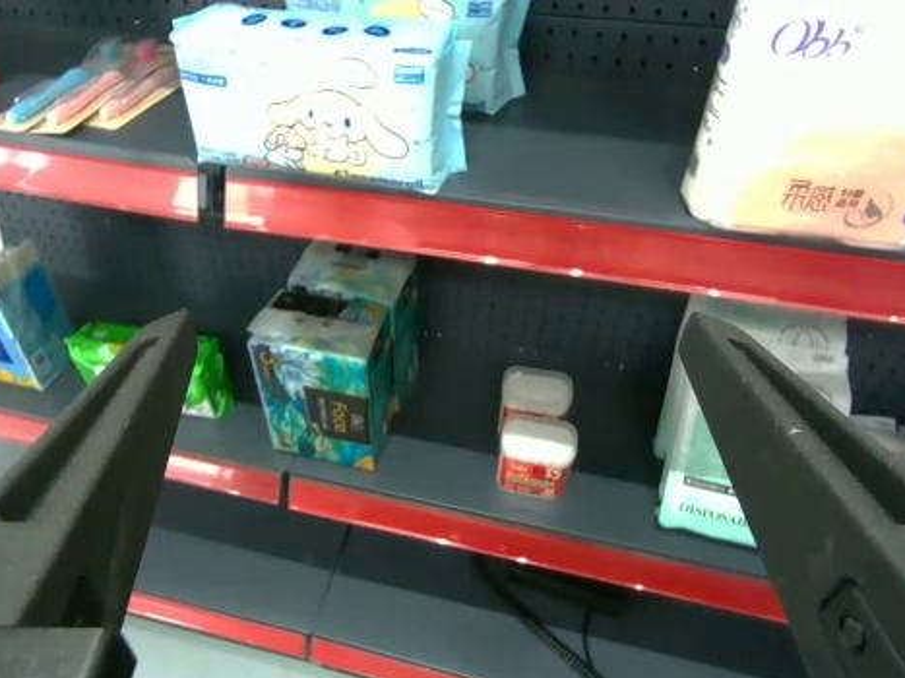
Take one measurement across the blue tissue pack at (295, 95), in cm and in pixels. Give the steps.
Actual size ≈ 20.6 cm
Endpoints: (182, 86), (460, 109)
Size in pixels = √((460 - 182)² + (109 - 86)²) = 279 px
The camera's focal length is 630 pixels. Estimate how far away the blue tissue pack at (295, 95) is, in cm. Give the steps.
Distance from the camera = focal length × actual size / size in pixels = 630 × 20.6 / 279 = 46.5 cm
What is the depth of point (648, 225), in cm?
44.2
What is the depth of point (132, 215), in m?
0.894
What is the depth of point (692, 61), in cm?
61.4
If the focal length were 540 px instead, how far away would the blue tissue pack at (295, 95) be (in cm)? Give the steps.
Distance from the camera = focal length × actual size / size in pixels = 540 × 20.6 / 279 = 39.9 cm
